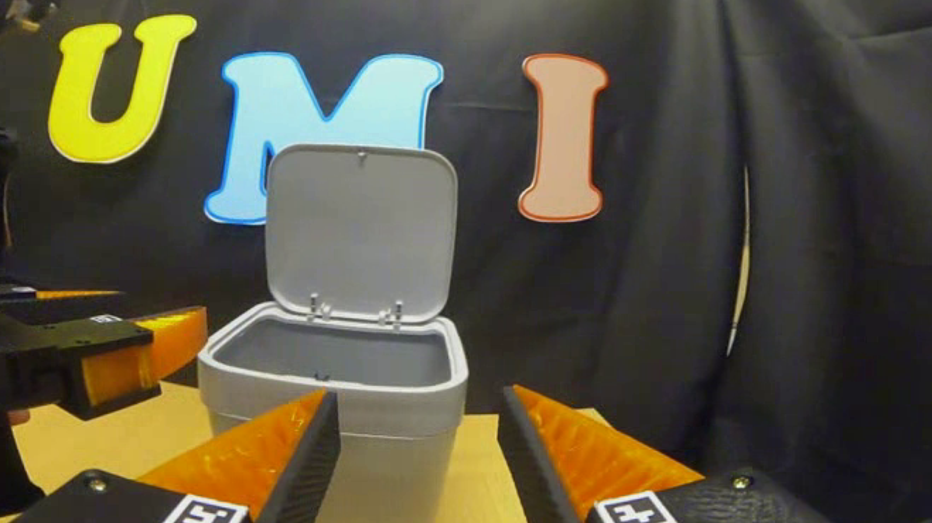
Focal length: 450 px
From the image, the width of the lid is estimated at 194 millimetres.
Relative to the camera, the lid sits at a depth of 448 millimetres.
